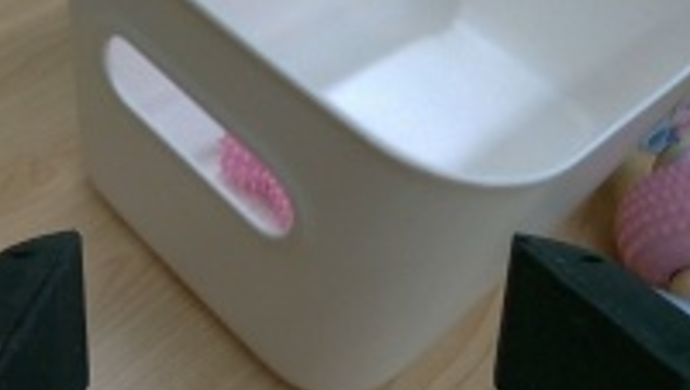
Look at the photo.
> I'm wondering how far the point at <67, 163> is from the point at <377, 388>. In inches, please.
6.6 in
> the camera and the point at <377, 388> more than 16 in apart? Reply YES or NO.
NO
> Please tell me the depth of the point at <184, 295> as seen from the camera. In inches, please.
11.8 in
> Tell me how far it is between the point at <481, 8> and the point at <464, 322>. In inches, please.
7.5 in
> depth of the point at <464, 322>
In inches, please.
13.0 in
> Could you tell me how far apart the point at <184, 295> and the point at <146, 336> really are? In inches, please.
1.0 in
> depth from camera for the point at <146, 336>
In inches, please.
11.2 in
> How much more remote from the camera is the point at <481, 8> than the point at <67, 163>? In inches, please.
4.4 in
